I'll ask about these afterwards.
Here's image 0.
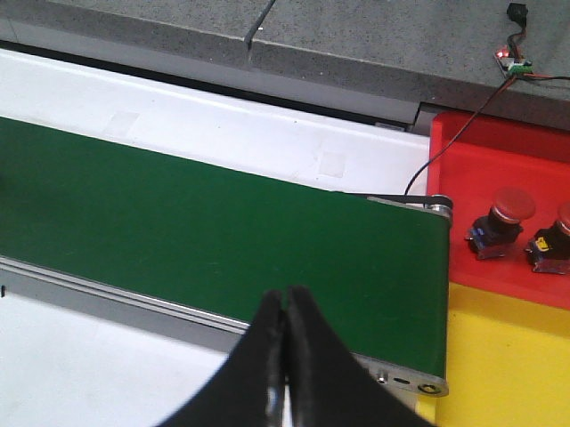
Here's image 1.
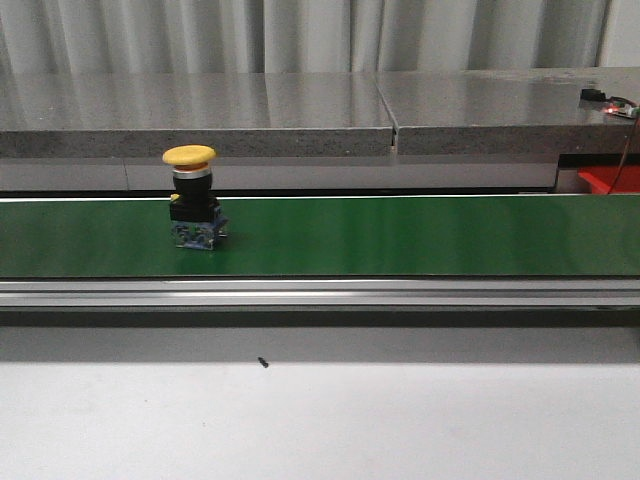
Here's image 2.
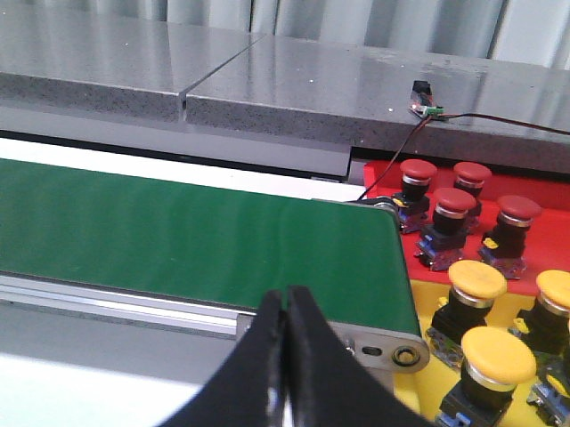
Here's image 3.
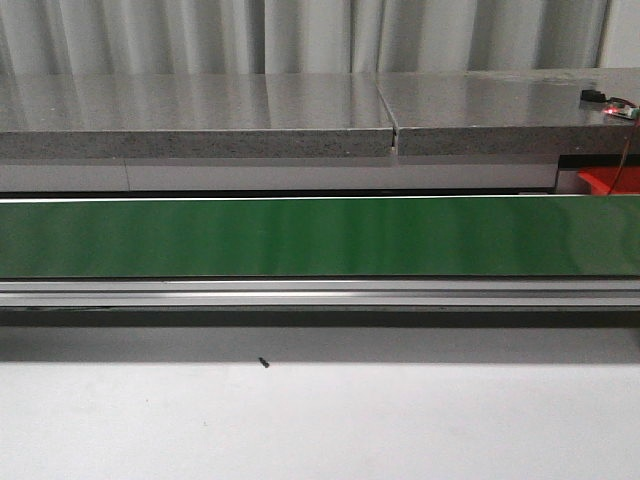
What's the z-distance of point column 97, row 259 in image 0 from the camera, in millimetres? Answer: Looks like 365mm.
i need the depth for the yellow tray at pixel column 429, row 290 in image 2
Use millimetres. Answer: Maybe 364mm.
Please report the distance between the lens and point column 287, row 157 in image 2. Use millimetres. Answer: Depth: 596mm.
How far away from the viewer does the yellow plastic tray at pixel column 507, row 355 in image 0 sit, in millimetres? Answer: Estimated at 388mm.
